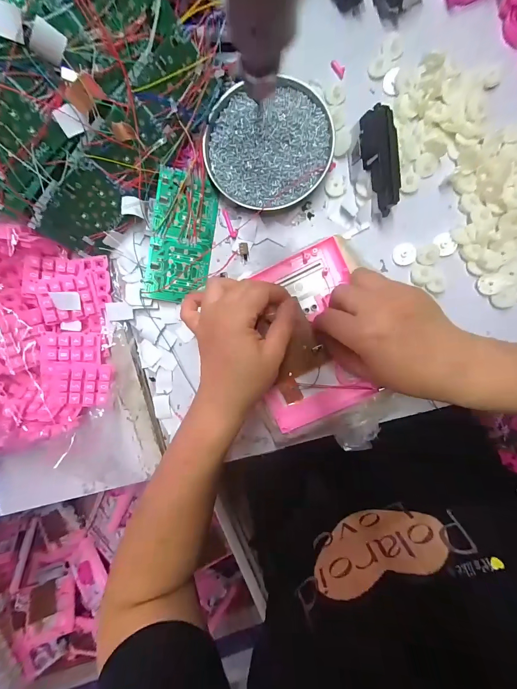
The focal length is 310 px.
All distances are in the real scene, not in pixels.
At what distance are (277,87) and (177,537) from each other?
454mm

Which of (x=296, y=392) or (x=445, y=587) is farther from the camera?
(x=296, y=392)

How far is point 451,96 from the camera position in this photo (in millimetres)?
315

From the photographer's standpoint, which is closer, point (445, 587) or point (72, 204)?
point (445, 587)

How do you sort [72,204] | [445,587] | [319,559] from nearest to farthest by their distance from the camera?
1. [445,587]
2. [319,559]
3. [72,204]

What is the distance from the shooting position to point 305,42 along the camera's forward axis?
1.087ft

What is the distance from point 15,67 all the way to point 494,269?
1.566 ft

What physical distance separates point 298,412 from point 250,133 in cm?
30.5

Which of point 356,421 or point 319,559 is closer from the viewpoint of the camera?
point 319,559

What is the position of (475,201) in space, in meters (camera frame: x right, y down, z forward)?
(0.230, -0.152, 0.324)

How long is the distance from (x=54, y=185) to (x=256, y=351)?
0.252 m

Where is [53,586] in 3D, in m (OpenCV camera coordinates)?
(-0.536, 0.634, 0.798)

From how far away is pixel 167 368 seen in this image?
369mm

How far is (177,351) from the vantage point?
36.8 centimetres

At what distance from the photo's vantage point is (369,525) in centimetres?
26.3

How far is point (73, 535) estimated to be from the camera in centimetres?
80.5

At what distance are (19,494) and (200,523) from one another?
0.282 meters

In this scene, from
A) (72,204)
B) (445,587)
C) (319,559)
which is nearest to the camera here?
(445,587)

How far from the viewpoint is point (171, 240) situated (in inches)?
13.55

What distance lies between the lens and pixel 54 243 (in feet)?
1.099

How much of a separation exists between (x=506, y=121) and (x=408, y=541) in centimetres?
41.6

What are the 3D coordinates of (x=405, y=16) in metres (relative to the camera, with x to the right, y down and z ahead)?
(0.158, -0.352, 0.328)

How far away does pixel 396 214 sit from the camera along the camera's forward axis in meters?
0.340
